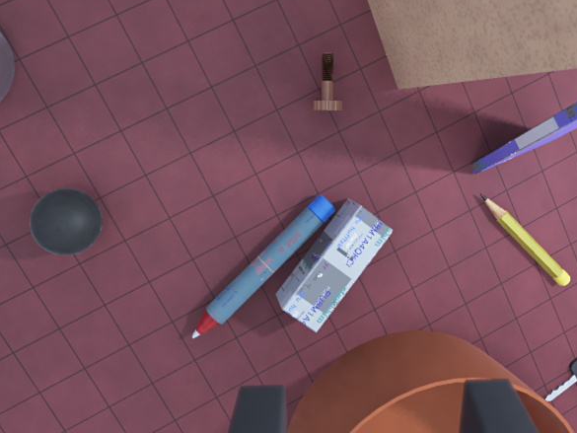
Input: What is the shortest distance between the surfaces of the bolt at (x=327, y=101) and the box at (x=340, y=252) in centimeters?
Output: 6.0 cm
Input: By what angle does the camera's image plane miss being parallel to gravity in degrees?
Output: 77°
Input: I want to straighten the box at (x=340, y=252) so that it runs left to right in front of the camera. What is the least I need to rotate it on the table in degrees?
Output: 52°
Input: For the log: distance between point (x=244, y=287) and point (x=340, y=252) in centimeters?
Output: 6.8 cm
